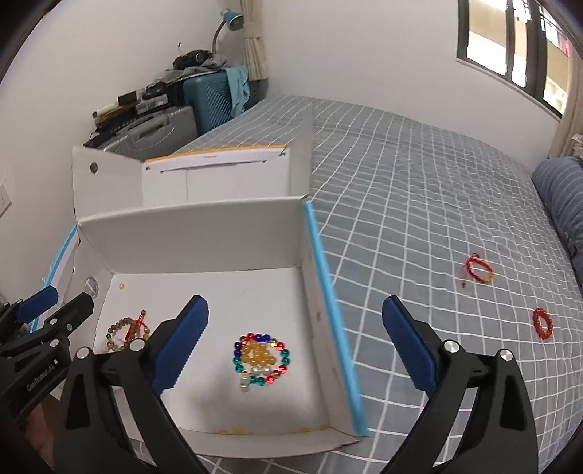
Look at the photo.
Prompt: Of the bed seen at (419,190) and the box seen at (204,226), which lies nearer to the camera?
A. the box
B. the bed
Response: A

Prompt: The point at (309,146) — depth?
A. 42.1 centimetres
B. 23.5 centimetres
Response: B

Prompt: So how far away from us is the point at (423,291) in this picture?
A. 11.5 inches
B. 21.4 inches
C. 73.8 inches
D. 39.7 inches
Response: A

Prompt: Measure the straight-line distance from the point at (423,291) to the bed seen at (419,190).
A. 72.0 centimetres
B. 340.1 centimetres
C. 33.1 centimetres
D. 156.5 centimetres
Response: C

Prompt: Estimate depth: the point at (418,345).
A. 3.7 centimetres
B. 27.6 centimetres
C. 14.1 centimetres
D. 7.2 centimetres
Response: D

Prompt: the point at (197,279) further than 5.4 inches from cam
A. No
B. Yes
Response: B

